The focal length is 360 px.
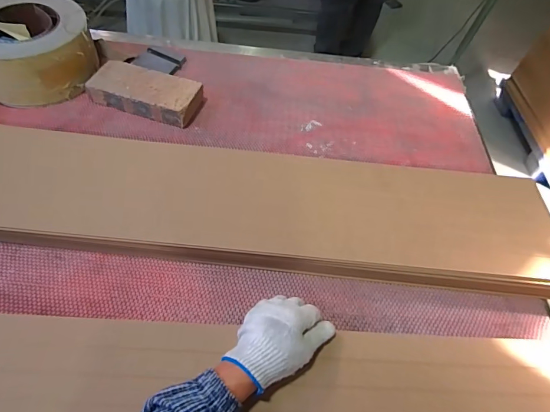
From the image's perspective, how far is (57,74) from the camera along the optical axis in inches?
27.38

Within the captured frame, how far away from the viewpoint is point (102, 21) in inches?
87.47

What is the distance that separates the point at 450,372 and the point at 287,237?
11.29 inches

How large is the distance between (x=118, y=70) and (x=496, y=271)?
0.80m

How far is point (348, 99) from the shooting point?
2.755ft

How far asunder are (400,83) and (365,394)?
27.89 inches

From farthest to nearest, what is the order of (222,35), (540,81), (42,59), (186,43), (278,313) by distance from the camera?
(222,35) > (540,81) > (186,43) > (42,59) > (278,313)

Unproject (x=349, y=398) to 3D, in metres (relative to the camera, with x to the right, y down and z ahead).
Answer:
(0.094, 0.247, 0.466)

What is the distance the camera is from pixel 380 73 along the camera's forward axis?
90.6cm

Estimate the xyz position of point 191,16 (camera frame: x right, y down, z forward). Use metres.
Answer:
(-0.367, -0.831, 1.547)

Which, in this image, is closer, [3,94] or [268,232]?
[268,232]

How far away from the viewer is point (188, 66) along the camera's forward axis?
85.2 centimetres

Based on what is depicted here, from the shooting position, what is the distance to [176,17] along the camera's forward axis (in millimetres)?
1501

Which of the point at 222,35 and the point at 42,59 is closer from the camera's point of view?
the point at 42,59

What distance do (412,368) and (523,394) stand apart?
142mm

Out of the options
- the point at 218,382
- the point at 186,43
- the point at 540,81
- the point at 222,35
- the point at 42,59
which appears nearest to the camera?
the point at 218,382

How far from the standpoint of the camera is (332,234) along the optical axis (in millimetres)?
583

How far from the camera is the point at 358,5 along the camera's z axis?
6.380 ft

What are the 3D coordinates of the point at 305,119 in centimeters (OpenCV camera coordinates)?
(6.5, -19.1, 79.3)

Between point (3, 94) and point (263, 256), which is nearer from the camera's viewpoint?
point (263, 256)

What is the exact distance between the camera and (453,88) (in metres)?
0.89

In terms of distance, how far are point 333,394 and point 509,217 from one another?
40.9cm

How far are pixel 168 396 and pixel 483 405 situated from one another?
0.39 metres
